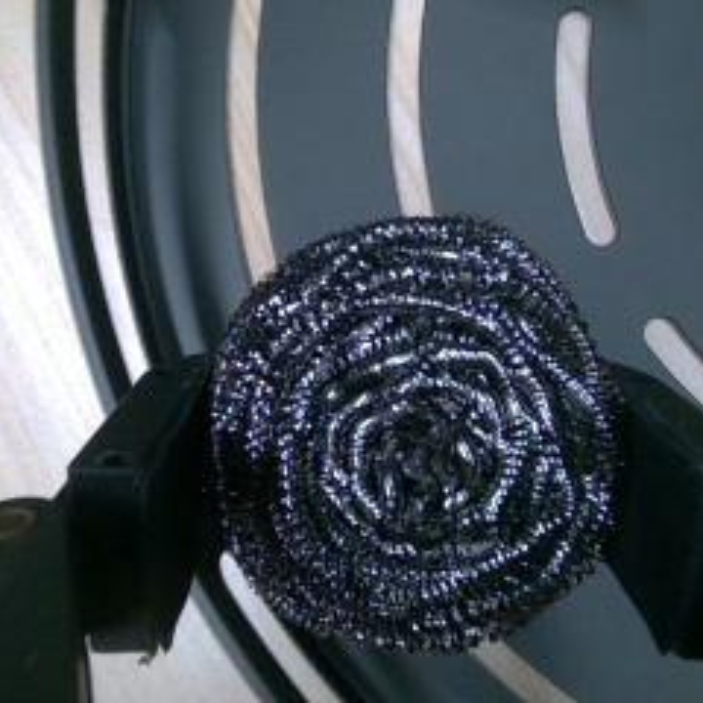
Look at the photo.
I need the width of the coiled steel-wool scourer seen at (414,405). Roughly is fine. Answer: 45 mm
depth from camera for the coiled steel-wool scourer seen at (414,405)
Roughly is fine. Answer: 68 mm
